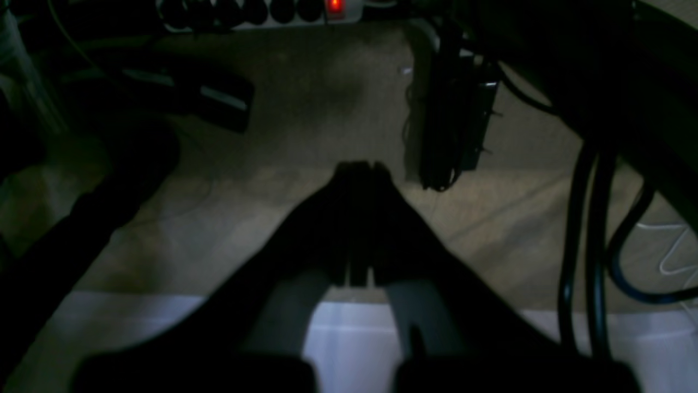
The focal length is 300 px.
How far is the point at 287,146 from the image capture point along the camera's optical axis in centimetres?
70.0

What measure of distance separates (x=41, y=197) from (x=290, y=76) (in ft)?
2.744

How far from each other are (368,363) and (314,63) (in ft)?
2.826

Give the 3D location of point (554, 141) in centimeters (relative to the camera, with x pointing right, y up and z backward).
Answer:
(45.8, 13.4, -67.5)

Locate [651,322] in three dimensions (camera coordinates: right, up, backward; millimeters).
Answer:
(1073, -446, -1050)

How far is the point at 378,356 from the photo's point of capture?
934 mm

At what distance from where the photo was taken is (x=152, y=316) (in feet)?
3.397

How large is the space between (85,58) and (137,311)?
865 millimetres

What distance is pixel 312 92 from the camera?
24.39 inches

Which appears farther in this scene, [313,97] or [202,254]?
[202,254]

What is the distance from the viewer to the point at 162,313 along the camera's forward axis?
104.4cm

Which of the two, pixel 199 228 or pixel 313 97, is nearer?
pixel 313 97

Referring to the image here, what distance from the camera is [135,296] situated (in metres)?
1.085

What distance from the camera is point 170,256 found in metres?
0.972

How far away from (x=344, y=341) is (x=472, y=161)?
0.690 metres

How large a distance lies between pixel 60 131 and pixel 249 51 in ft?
1.663

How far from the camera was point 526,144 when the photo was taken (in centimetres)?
68.2

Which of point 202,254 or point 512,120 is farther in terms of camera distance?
point 202,254

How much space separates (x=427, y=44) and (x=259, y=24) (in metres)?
0.299

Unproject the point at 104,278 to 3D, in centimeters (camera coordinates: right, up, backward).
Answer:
(-90.9, -28.4, -106.3)

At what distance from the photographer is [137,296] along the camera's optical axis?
1085 mm
